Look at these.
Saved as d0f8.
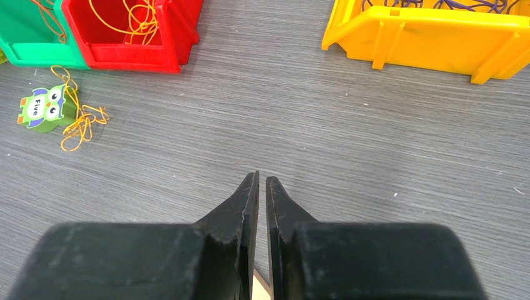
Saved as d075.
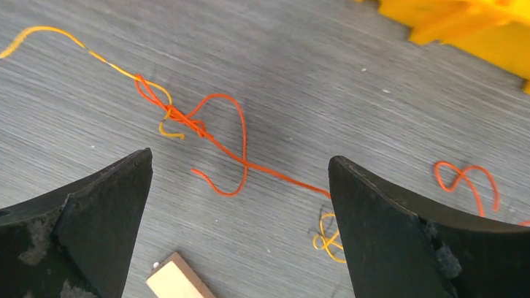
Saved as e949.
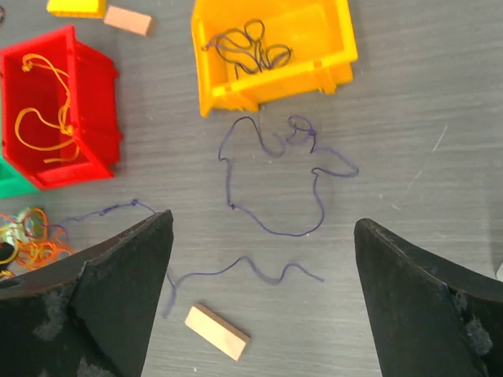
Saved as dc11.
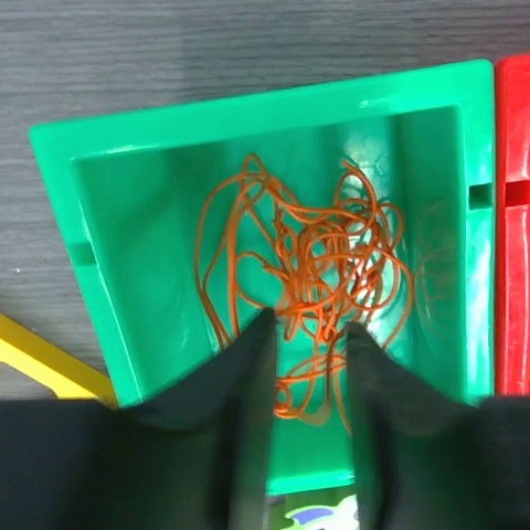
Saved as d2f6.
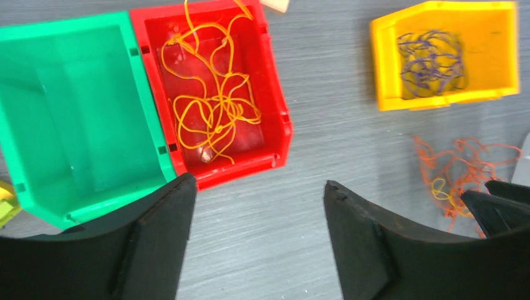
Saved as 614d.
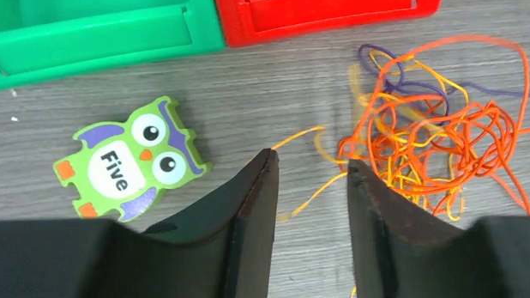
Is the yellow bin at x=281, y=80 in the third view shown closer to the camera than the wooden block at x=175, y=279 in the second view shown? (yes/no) No
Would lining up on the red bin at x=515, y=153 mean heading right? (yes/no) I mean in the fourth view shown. Yes
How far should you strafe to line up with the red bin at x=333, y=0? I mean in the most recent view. Right 0.01 m
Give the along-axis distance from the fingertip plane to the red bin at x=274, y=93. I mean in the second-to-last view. 0.13 m
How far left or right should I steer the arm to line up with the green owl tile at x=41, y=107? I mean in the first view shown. Left 0.28 m
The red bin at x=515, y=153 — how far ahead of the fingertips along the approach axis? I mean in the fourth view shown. 0.02 m
